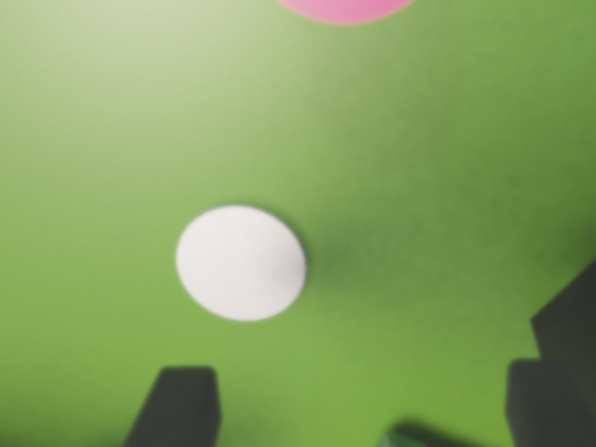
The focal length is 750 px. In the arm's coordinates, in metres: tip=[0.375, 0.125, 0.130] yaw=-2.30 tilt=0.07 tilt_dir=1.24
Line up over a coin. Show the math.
Coin: pixel (241, 261)
Spot straight below the gripper: (371, 272)
Offset right in the picture ~ -0.023 m
Offset up in the picture ~ 0.003 m
Picture right, in the arm's axes = (cos(yaw), sin(yaw)) = (cos(-2.30), sin(-2.30)) = (-0.666, -0.746)
Picture up, in the arm's axes = (-sin(yaw), cos(yaw)) = (0.746, -0.666)
Move = offset right * picture right + offset up * picture up = -0.023 * (-0.666, -0.746) + 0.003 * (0.746, -0.666) = (0.018, 0.015) m
Goal = tip + move = (0.375, 0.125) + (0.018, 0.015) = (0.393, 0.140) m
Length of the move = sqrt(0.018**2 + 0.015**2) = 0.023 m
Lined up before the move (within 0.02 m)? 0.023 >= 0.02, so no
